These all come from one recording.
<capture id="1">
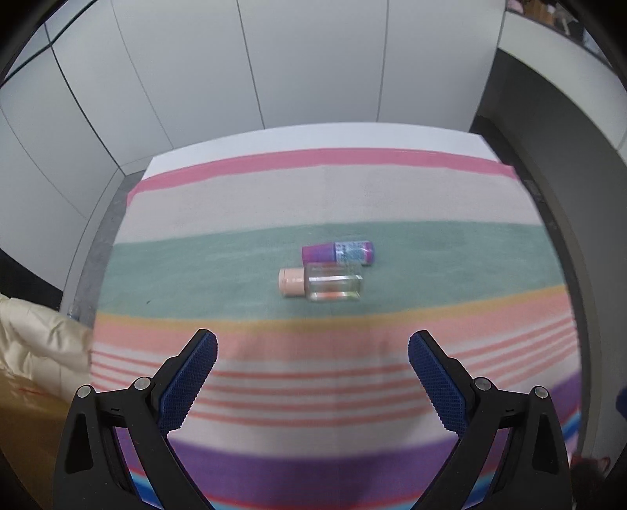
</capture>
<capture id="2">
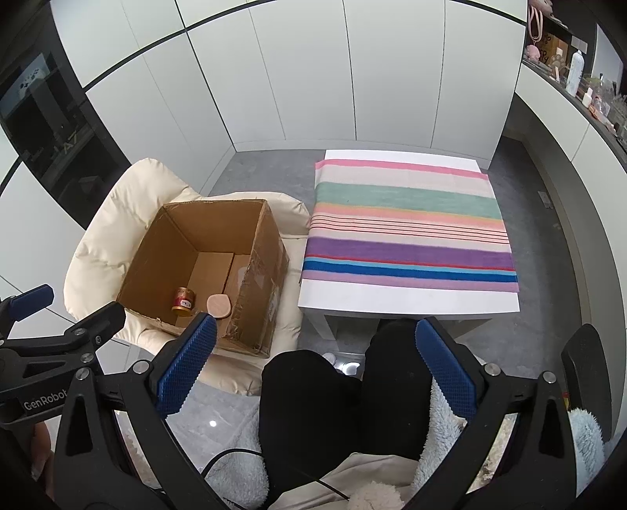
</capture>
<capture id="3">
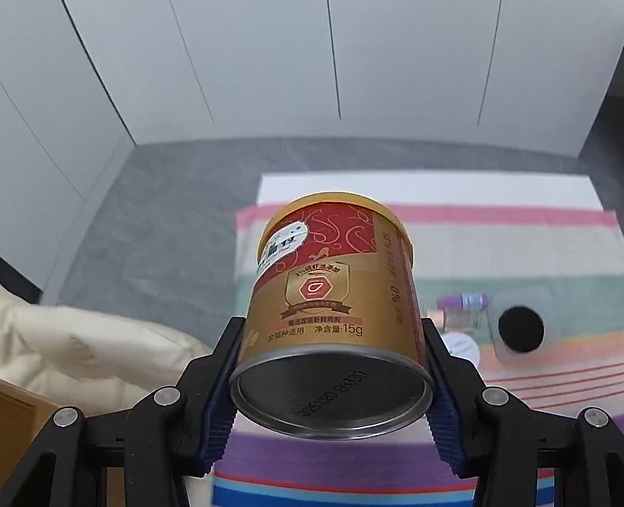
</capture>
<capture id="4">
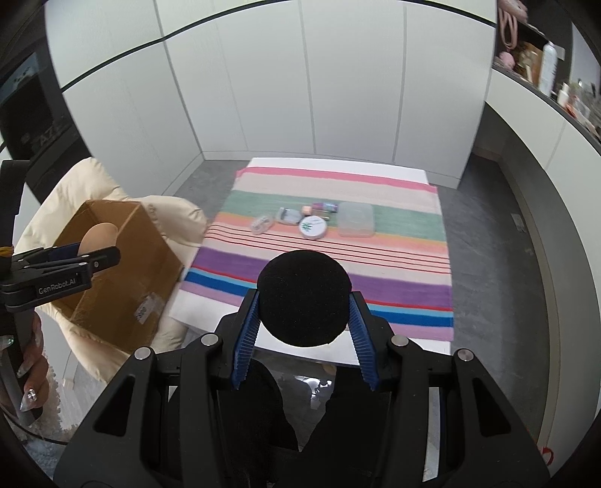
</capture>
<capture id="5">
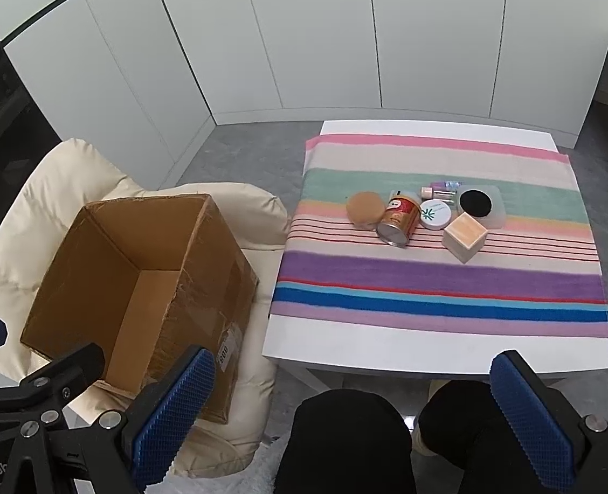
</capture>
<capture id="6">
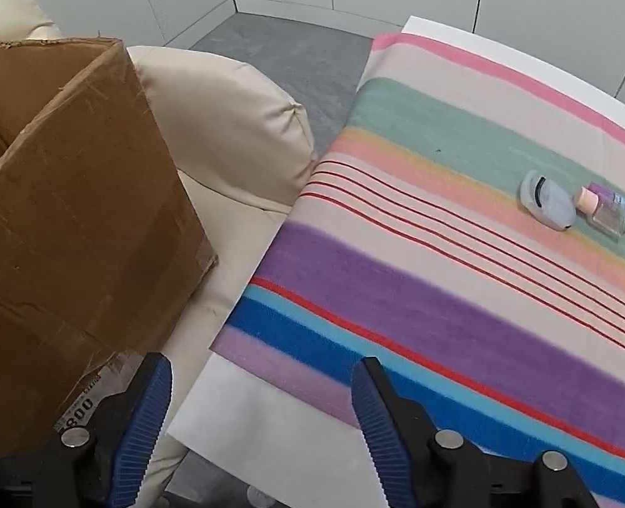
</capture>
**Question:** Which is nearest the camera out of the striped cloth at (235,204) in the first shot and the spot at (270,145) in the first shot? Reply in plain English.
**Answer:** Going with the striped cloth at (235,204) in the first shot.

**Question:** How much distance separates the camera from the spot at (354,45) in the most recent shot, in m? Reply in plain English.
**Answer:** It's roughly 1.130 m from the lens.

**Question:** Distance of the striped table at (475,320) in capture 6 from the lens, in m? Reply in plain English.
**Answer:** Estimated at 0.253 m.

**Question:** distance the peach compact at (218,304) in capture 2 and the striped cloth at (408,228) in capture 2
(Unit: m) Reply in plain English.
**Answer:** That's roughly 0.511 m.

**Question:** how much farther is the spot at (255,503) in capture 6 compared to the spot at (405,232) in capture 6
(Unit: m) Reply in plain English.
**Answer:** Looks like 0.297 m.

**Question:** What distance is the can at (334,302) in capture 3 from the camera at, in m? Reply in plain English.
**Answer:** Its depth is about 0.085 m.

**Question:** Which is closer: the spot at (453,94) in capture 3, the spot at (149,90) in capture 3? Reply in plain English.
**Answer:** It looks like the spot at (453,94) in capture 3 is nearer.

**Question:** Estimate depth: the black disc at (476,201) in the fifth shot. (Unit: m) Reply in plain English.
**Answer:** Close to 0.491 m.

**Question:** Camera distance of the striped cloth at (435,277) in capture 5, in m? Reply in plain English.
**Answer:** 0.475 m or so.

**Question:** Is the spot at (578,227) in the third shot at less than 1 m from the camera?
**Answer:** Yep.

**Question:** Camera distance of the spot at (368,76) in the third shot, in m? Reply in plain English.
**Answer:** It's 0.991 m away.

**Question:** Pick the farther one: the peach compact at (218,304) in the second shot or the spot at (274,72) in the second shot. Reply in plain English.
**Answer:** It's the spot at (274,72) in the second shot.

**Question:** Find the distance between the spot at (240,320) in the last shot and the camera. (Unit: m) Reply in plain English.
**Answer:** About 0.260 m.

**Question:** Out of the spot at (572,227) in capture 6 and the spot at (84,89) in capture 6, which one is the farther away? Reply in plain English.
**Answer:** That would be the spot at (572,227) in capture 6.

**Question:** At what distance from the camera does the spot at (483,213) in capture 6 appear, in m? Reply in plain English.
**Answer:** Approximately 0.291 m.

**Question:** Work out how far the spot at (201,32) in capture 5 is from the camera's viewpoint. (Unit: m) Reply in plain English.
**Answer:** 1.220 m or so.

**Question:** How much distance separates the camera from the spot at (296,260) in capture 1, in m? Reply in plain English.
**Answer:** 0.201 m or so.

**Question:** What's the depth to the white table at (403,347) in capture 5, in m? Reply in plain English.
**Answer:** It's about 0.432 m away.

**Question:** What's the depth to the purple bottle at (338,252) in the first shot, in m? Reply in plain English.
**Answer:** It's 0.183 m away.

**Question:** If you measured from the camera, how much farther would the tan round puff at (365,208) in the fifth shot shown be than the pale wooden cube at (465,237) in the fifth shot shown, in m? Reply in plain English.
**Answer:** Around 0.086 m deeper.

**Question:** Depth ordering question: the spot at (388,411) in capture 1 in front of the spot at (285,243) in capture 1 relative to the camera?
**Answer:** Yep.

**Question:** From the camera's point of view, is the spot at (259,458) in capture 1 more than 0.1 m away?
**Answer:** Yep.

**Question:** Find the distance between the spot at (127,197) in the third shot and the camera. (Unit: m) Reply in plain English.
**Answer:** About 1.232 m.

